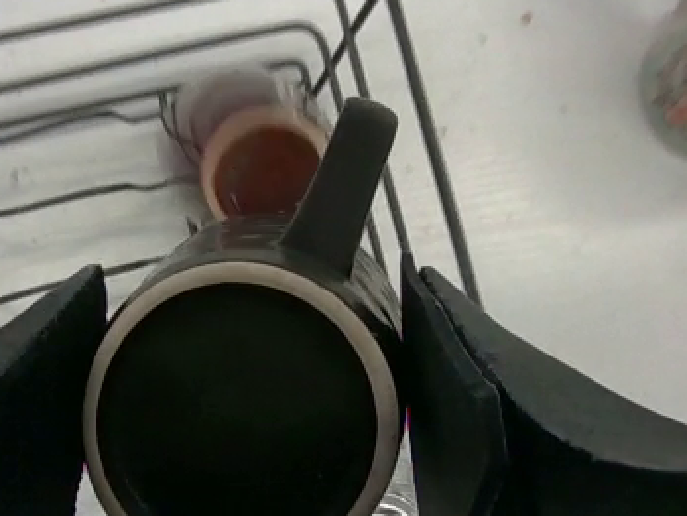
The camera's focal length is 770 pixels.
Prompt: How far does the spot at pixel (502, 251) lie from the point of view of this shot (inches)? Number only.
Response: 13.9

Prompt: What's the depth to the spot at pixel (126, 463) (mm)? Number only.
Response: 123

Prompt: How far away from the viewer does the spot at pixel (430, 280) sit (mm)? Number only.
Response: 137

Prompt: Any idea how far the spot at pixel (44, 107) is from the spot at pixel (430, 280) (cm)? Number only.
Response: 25.9

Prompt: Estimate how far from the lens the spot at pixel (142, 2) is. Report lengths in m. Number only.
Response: 0.343

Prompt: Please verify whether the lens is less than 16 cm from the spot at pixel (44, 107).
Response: No

